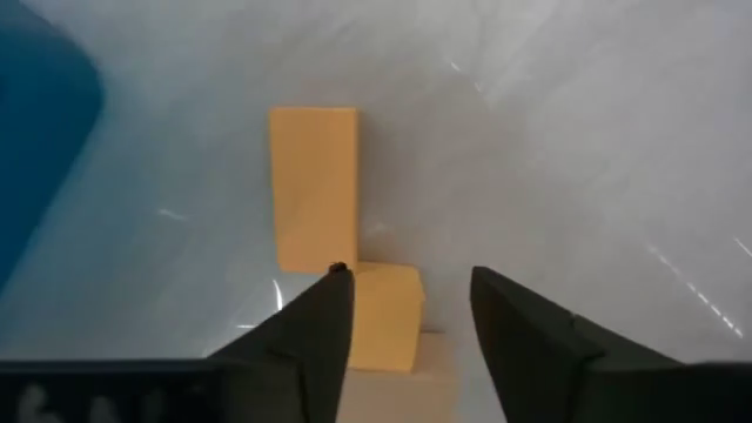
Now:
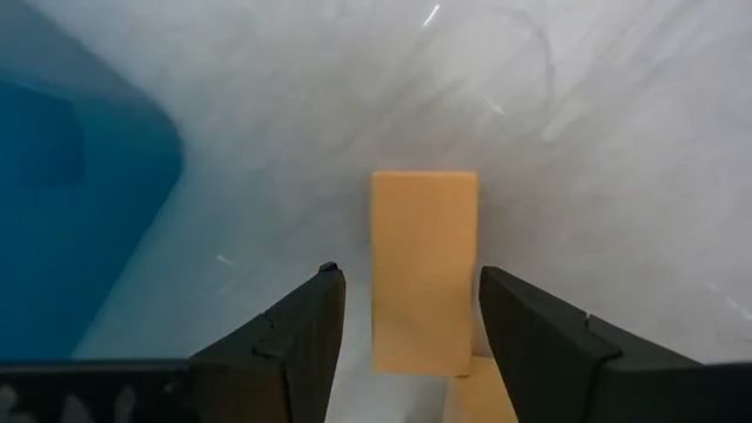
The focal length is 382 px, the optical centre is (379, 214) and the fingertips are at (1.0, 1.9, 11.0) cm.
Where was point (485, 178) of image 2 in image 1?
[372, 114]
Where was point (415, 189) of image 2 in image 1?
[303, 122]
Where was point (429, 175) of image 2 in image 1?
[318, 110]
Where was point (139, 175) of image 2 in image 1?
[60, 114]
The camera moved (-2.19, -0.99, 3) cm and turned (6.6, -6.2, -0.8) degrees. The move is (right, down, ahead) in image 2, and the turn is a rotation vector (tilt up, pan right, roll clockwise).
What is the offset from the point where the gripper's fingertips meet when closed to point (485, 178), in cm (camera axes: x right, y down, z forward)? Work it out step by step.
Same point in image 1: (372, 114)
Lens distortion: small
Without the rotation = (372, 114) rotated by (-6.6, 6.2, 0.8) degrees = (414, 160)
Disparity in x = 414 - 485 = -71 px
Pixels from centre = 414 - 379 = 35 px
Depth = (focal length * move right - pixels from centre * move ahead) / disparity = (382 * (-2.19) - 35 * 3) / (-71) = (-836.58 - 105) / (-71) = -941.58 / (-71) = 13.3 cm
Right of the camera = (x - centre x) * depth / focal length = (485 - 379) * 13.3 / 382 = 3.7 cm
Down from the camera = (y - centre y) * depth / focal length = (178 - 214) * 13.3 / 382 = -1.3 cm
From the fingertips = (right, down, depth) - fingertips = (3.7, -1.3, 13.3) - (1.0, 1.9, 11.0) = (2.7, -3.2, 2.3) cm
Would closing now pinch that exact spot? no
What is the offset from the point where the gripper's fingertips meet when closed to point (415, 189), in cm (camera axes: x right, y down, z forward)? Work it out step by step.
Same point in image 1: (303, 122)
Lens distortion: small
Without the rotation = (303, 122) rotated by (-6.6, 6.2, 0.8) degrees = (347, 168)
Disparity in x = 347 - 415 = -68 px
Pixels from centre = 347 - 379 = -32 px
Depth = (focal length * move right - pixels from centre * move ahead) / disparity = (382 * (-2.19) - (-32) * 3) / (-68) = (-836.58 - (-96)) / (-68) = -740.58 / (-68) = 10.9 cm
Right of the camera = (x - centre x) * depth / focal length = (415 - 379) * 10.9 / 382 = 1.0 cm
Down from the camera = (y - centre y) * depth / focal length = (189 - 214) * 10.9 / 382 = -0.7 cm
From the fingertips = (right, down, depth) - fingertips = (1.0, -0.7, 10.9) - (1.0, 1.9, 11.0) = (0.0, -2.6, -0.1) cm
Would closing now pinch that exact spot? no
